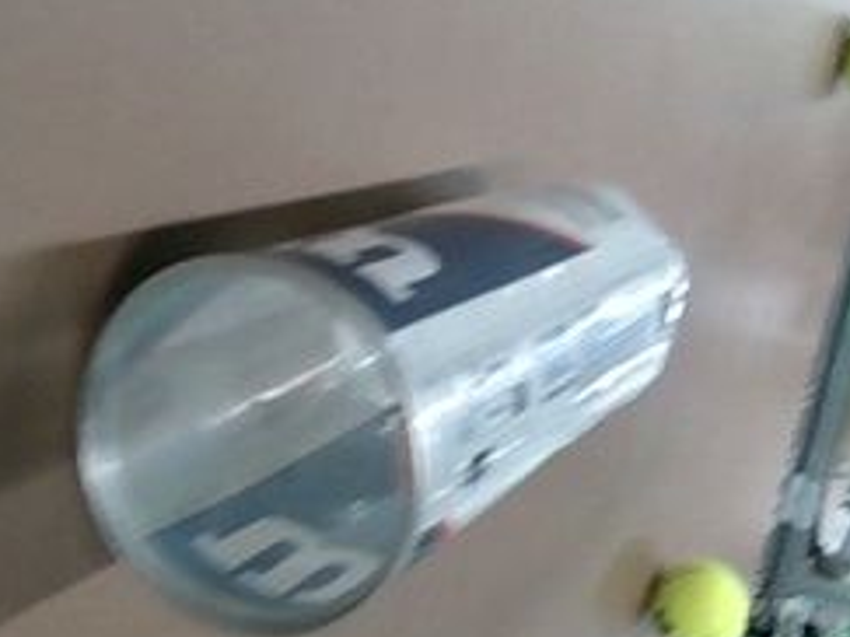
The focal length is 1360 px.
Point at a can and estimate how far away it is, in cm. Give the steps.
Location: (369, 390)
Opposite edges: (279, 245), (478, 512)
Span in the image = sqrt((478 - 279)^2 + (512 - 245)^2) = 333 px
True span: about 6.9 cm
Distance from the camera = focal length * true span / span in the image = 1360 * 6.9 / 333 = 28.2 cm
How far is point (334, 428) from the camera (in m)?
0.26
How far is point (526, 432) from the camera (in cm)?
30.7
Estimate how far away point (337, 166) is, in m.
0.34
